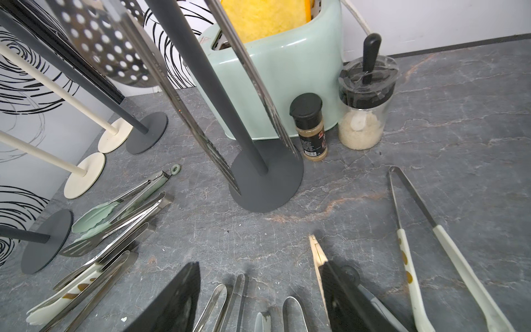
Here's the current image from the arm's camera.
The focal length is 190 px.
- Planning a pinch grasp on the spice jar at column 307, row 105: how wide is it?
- Roughly 1.4 in.
